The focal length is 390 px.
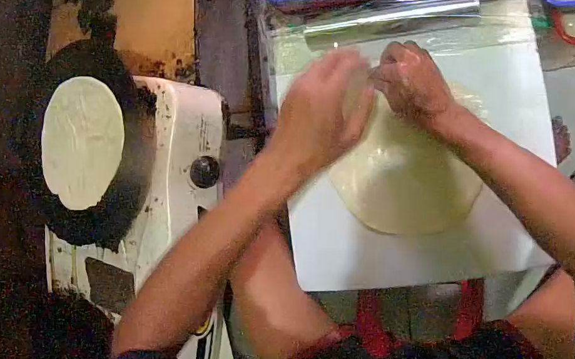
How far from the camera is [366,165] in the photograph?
1.746ft

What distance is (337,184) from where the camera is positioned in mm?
550

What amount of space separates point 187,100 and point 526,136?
49.4 cm

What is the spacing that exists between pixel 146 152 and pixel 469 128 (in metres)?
0.456

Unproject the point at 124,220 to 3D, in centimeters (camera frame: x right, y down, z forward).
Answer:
(-26.6, 7.5, 58.8)

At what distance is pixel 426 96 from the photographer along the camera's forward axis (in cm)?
42.4

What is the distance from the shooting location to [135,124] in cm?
57.3

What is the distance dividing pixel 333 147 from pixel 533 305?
407 mm

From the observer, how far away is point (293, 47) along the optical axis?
1.769 feet

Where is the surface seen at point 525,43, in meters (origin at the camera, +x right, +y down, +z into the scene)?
(0.335, -0.183, 0.442)

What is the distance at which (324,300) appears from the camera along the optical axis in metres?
0.565

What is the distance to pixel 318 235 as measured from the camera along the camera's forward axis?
1.841 feet

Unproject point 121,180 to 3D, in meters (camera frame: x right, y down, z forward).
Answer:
(-0.266, 0.010, 0.579)

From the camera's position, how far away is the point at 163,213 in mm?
565

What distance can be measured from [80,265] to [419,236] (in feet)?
1.930

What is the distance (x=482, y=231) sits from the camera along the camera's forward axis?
19.00 inches
